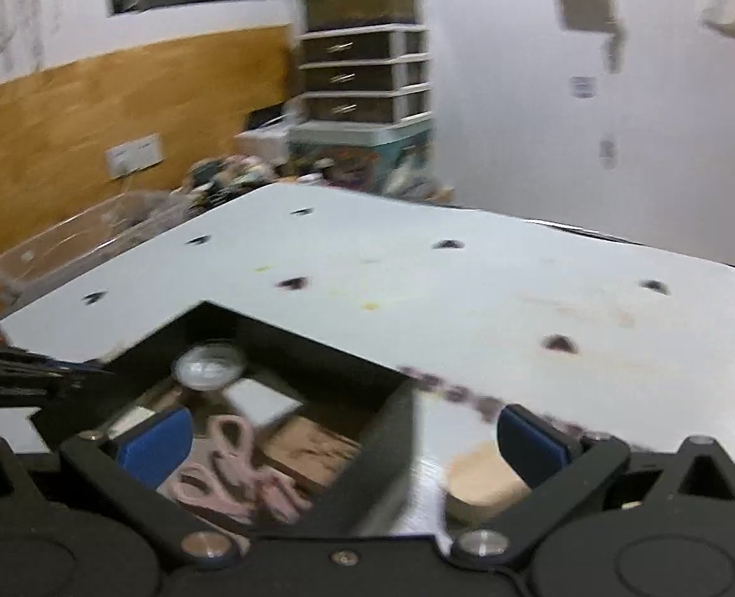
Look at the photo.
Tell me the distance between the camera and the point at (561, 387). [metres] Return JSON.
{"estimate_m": 0.348}
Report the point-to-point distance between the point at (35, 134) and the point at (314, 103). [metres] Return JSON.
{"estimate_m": 0.805}
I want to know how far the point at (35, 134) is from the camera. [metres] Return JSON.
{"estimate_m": 0.911}
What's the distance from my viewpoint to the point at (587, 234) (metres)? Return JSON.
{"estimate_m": 0.576}
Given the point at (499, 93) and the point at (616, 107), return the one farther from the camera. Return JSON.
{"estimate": "point at (499, 93)"}
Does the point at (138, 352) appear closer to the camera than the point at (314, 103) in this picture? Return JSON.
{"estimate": true}
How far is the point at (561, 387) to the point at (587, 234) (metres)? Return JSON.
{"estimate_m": 0.308}
